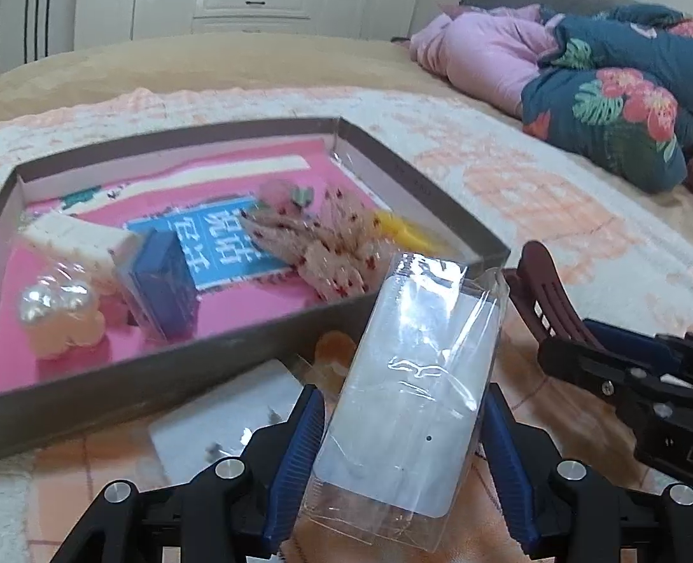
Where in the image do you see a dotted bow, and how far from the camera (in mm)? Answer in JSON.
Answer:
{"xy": [329, 257], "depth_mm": 195}

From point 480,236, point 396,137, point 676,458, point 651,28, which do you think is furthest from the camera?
point 651,28

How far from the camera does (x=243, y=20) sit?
6.880 feet

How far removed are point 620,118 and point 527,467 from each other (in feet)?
2.235

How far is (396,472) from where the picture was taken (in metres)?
0.097

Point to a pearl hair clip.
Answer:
(59, 314)

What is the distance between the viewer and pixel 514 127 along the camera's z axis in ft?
2.140

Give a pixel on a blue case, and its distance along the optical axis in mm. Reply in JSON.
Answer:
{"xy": [164, 290], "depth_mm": 157}

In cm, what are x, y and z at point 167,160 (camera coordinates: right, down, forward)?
(-15.3, -10.1, 29.5)

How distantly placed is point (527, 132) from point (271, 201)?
0.625 m

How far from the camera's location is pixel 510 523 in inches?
2.65

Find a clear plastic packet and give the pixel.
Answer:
(417,392)

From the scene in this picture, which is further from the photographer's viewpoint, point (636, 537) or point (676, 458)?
point (676, 458)

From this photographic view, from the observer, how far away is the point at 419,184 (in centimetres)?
27.9

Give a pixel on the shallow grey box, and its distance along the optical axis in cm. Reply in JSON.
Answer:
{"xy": [157, 385], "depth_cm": 13.5}

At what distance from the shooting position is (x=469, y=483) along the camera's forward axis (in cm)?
13.7

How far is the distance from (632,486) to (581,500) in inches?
5.02

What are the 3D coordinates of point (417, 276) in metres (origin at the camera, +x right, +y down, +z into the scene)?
(0.023, -0.002, 0.128)

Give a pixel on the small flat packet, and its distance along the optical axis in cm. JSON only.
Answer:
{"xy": [221, 429], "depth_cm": 13.3}

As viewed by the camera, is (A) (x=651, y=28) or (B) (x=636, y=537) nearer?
(B) (x=636, y=537)

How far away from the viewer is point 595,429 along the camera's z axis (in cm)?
15.9

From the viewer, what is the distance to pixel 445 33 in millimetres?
853

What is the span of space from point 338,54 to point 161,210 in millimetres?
983
